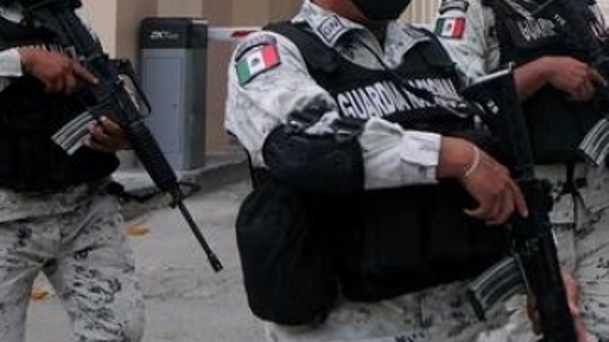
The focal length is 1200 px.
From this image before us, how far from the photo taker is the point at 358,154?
2.08 meters

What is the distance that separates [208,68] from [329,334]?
790cm

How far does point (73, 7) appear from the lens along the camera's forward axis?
3.49 metres

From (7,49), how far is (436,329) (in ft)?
5.08

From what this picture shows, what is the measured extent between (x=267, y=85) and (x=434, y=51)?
42 centimetres

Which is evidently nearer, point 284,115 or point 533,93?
point 284,115

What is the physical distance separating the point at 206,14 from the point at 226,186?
1.53 m

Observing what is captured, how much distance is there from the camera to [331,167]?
6.76 ft

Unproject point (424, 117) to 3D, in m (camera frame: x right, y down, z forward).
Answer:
(0.23, -0.10, 2.31)

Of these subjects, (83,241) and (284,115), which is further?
(83,241)

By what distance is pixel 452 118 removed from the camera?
2.35m

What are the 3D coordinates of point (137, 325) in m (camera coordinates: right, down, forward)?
(-0.46, 0.43, 3.35)

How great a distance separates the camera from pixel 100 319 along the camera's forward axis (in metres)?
3.30

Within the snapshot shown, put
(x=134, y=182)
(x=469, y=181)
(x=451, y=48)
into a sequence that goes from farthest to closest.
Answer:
(x=134, y=182)
(x=451, y=48)
(x=469, y=181)

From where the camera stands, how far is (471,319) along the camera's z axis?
2.39 meters

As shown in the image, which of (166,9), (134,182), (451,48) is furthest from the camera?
(166,9)

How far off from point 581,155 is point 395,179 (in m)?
1.11

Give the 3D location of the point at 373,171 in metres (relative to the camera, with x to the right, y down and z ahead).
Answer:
(0.12, 0.00, 2.09)

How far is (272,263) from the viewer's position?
2.16 metres

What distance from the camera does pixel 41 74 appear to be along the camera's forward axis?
318 cm

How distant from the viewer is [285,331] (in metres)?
2.30

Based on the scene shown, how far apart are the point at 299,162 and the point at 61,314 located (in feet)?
13.4

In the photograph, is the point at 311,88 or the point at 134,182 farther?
the point at 134,182
